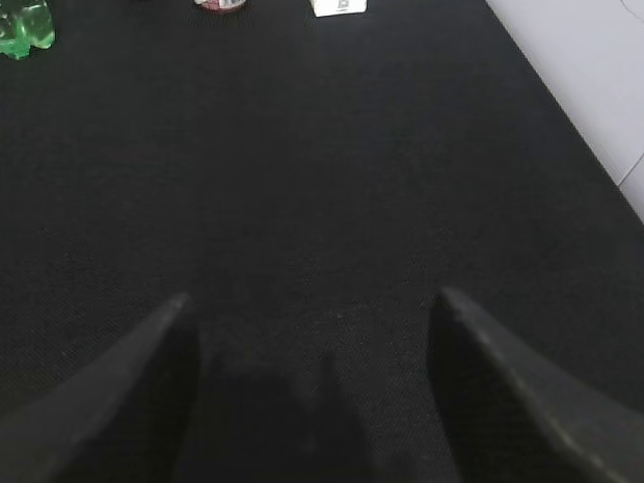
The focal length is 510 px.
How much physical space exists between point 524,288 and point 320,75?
234 millimetres

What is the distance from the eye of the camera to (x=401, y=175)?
36.7 centimetres

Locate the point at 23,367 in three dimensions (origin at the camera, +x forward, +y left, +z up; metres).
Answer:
(0.282, 0.162, -0.068)

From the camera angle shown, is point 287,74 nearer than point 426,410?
No

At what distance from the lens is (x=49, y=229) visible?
0.330 metres

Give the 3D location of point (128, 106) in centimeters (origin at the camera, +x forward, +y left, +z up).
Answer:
(39.3, 15.0, 10.4)

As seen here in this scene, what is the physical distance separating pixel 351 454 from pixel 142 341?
0.653 feet

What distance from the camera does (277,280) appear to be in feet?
1.039

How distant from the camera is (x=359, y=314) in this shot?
0.307 m

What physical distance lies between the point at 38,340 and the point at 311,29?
0.332 metres

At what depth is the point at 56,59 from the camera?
41.9 cm

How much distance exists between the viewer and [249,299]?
309 millimetres

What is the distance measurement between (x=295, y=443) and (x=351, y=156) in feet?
0.662

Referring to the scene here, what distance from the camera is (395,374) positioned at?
28.8cm

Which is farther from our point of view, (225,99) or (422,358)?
(225,99)

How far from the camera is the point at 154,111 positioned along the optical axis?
1.284 feet

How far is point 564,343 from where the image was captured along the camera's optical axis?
30.3cm

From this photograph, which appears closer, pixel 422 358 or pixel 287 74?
pixel 422 358

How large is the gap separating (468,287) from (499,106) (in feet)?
0.566

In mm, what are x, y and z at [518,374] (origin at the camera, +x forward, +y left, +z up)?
(81, -31, -21)
